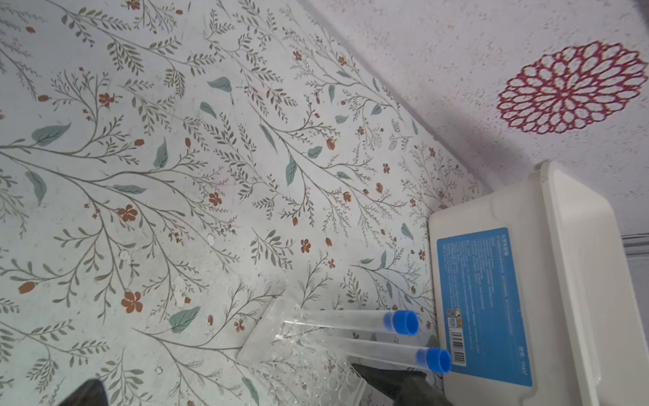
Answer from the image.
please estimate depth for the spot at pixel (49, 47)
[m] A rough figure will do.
0.24 m.
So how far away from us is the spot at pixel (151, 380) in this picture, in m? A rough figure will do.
Looks like 0.24 m.
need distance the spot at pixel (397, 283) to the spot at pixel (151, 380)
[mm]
Around 354 mm, point to point.
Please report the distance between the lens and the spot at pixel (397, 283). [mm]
The spot at pixel (397, 283) sits about 490 mm away.
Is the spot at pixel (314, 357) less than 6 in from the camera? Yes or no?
no
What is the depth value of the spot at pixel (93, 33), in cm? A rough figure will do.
The spot at pixel (93, 33) sits about 27 cm away.
